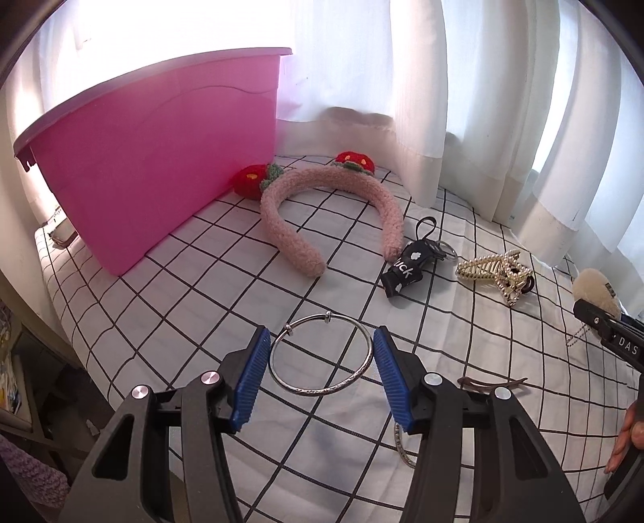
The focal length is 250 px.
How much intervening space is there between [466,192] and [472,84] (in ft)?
0.537

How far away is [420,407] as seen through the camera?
6.3 cm

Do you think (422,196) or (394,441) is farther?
(422,196)

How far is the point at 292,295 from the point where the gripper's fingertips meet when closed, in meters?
0.072

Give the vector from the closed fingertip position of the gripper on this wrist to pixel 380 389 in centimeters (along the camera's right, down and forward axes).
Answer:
(4.0, 4.6, 1.8)

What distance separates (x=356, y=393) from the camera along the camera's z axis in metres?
0.147

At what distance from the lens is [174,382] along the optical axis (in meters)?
0.141

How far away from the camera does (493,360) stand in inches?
6.23

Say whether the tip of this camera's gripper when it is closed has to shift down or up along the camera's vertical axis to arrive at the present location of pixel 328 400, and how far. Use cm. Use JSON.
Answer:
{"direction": "down", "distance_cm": 4.9}

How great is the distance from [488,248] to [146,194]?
0.379 m

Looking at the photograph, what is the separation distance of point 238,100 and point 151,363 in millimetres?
281

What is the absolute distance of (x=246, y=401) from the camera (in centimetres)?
7.1

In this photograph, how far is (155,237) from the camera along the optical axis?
0.732 feet

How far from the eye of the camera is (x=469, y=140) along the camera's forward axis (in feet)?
0.848

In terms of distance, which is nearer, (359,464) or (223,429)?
(223,429)

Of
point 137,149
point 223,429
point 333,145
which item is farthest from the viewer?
point 333,145

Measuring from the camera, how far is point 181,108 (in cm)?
16.8

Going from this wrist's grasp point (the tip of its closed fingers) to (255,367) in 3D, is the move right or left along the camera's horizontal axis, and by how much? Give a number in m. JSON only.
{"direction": "left", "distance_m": 0.025}

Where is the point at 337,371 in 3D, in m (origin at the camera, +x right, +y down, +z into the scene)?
(0.011, 0.069, 0.157)

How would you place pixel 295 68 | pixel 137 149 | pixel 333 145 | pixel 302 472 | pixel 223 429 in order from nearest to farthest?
pixel 223 429 < pixel 302 472 < pixel 137 149 < pixel 295 68 < pixel 333 145

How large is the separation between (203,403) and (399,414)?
6.3cm

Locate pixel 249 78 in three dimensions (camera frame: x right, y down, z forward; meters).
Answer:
(-0.084, -0.223, 0.216)

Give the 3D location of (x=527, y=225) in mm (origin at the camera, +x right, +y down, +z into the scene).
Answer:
(275, -59, 242)

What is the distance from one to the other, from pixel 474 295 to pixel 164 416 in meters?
0.245

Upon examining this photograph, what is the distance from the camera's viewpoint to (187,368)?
150 millimetres

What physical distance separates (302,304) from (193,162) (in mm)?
190

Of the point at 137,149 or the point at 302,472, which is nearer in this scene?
the point at 302,472
